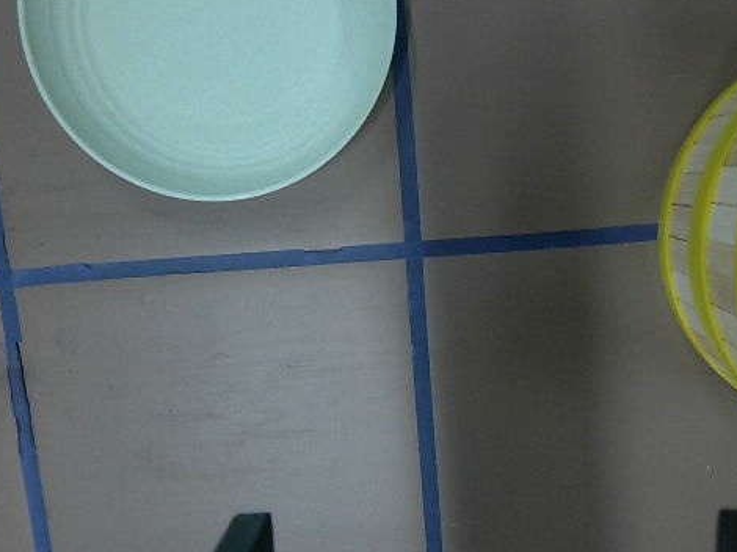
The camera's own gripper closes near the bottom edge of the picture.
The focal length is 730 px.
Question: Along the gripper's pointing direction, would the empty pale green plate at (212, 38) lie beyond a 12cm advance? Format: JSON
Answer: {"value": true}

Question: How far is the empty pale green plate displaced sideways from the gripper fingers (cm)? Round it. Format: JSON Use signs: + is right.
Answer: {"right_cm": -14}

